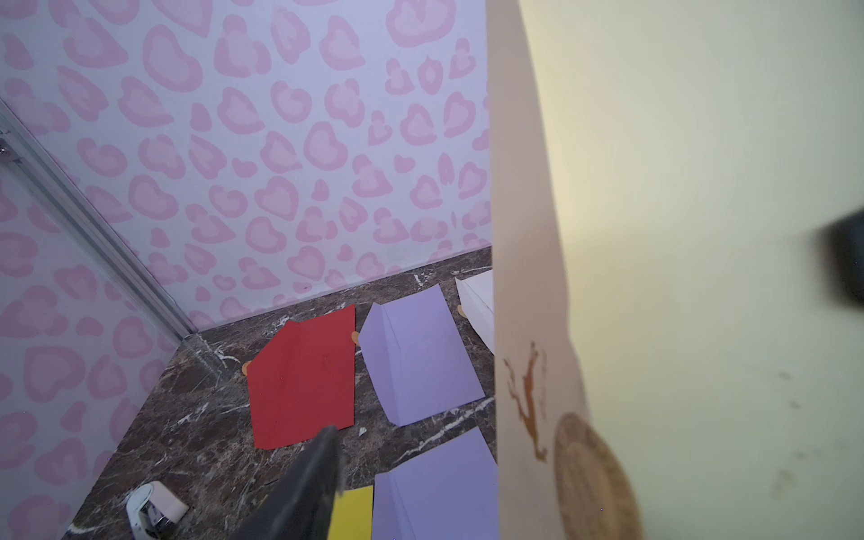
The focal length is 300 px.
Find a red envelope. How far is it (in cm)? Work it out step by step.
Position in the image: (301, 372)
Opposite edges: (248, 382), (354, 373)
Apparent size = √((354 - 248)² + (382 - 373)²) = 106 px
Real size ≈ 15.2 cm
Distance = focal length × real size / apparent size = 300 × 15.2 / 106 = 43.0 cm
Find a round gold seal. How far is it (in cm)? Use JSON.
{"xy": [598, 507], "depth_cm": 6.7}
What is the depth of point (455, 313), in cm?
49.1
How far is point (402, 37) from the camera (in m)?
0.443
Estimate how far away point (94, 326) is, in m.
0.486
